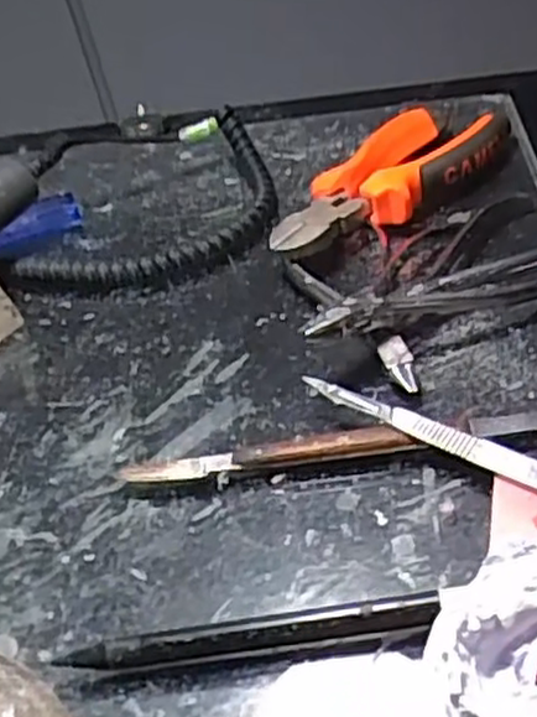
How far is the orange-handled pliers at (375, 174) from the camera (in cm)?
43.9
